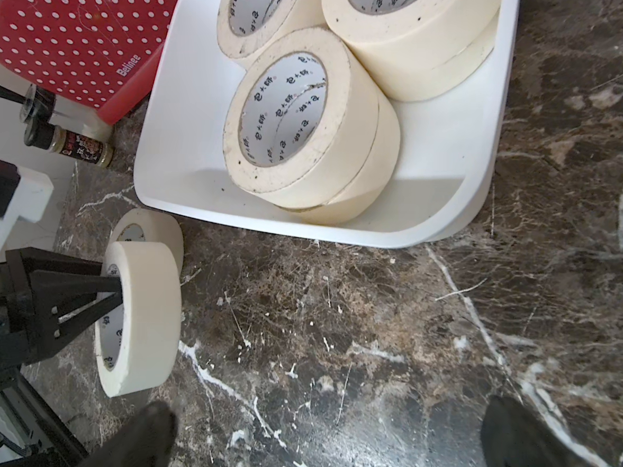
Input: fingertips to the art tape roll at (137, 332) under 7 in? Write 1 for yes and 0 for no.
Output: 0
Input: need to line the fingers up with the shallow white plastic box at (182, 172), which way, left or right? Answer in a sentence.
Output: To reach the shallow white plastic box at (182, 172), the hand has to go left.
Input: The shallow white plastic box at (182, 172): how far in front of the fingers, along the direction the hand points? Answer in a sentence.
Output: Projected onto the approach axis, the distance from the fingertips to the shallow white plastic box at (182, 172) comes to 31.6 cm.
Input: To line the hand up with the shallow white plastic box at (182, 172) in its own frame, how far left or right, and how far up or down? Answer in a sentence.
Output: In gripper coordinates, pointing the fingers straight at the shallow white plastic box at (182, 172) calls for a shift of 17.1 cm to the left and 5.1 cm down.
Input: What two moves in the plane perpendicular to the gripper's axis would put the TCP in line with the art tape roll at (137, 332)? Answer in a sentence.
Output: The in-plane displacement from the gripper axis to the art tape roll at (137, 332) amounts to 14.6 cm to the left and 10.3 cm down.
